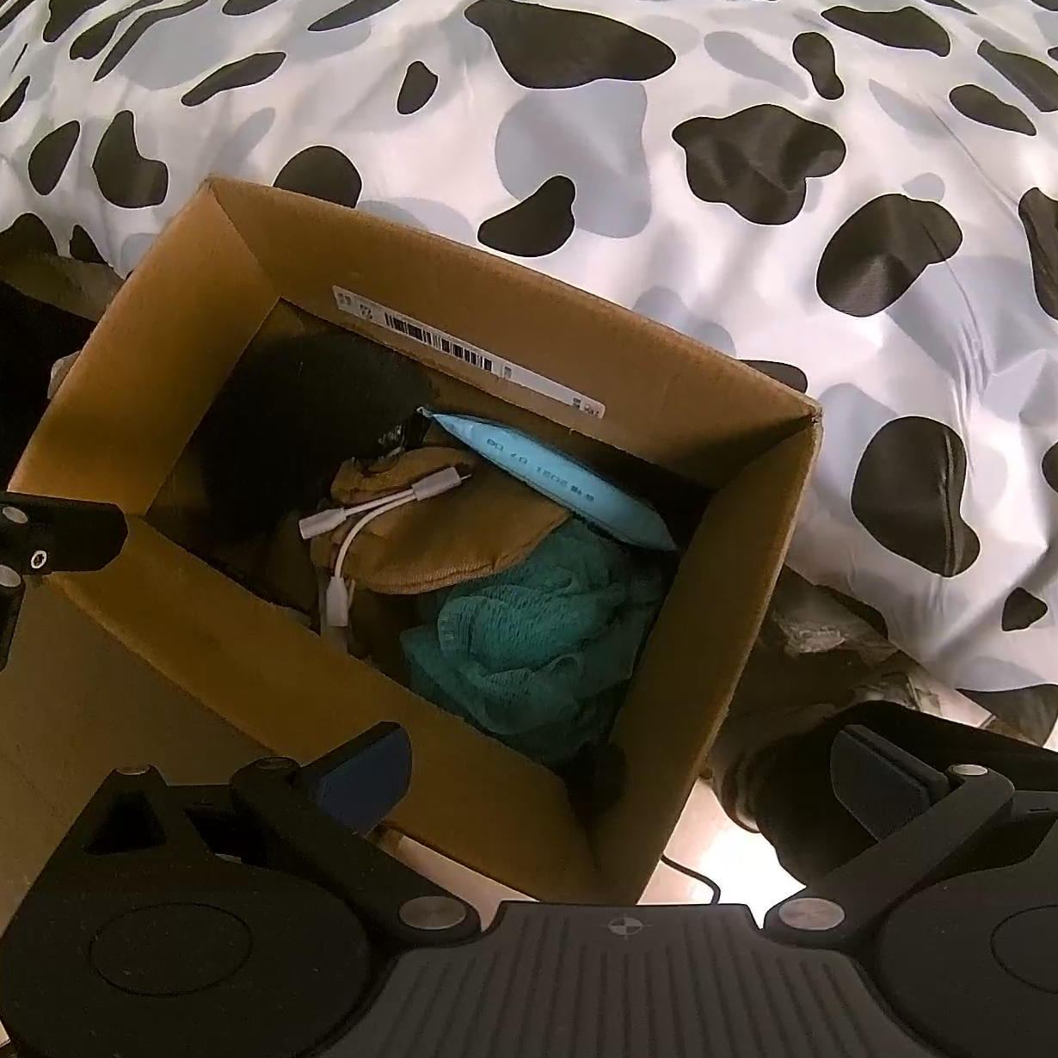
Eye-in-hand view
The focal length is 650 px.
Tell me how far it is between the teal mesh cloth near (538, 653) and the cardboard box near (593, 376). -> ~102 millimetres.
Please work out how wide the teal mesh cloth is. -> ~75 millimetres.
